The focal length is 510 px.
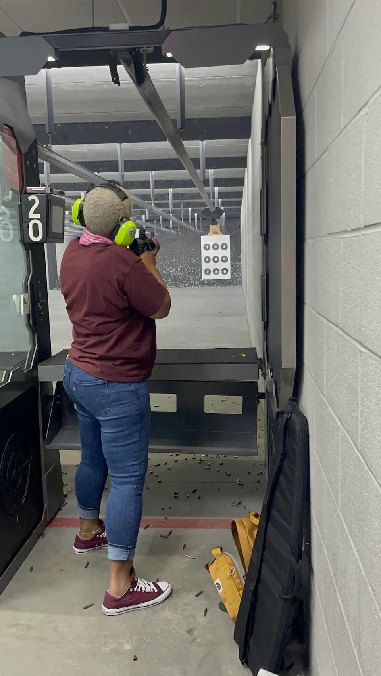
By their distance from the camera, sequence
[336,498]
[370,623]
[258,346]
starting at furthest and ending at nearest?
[258,346]
[336,498]
[370,623]

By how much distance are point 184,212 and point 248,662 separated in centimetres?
1199

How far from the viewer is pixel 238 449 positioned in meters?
2.21

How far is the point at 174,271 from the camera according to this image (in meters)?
16.5

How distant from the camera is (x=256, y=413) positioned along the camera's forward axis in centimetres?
234

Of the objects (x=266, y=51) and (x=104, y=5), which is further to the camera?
(x=104, y=5)

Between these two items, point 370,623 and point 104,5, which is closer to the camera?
point 370,623

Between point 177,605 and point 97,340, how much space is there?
3.16ft

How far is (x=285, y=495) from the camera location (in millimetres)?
1420

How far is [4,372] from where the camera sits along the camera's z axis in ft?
6.47

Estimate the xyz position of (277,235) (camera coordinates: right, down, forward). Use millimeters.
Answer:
(263, -311, 1546)

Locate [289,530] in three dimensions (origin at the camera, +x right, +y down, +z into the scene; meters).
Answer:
(0.26, 0.51, 1.36)

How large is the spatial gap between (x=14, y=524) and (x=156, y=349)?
2.97 feet

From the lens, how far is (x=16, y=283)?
2137 mm

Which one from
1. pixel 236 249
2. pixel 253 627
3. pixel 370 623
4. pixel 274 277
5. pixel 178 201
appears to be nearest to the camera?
pixel 370 623

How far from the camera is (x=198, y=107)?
4145mm

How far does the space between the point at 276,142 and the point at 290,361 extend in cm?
67

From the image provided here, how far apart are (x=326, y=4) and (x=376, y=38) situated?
0.46 metres

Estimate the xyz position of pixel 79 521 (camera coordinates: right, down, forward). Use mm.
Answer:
(-516, 850, 2371)

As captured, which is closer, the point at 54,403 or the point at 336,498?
the point at 336,498

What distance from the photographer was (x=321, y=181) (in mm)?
1136

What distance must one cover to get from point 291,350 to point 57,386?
1.38 metres

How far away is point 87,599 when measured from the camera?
182 centimetres
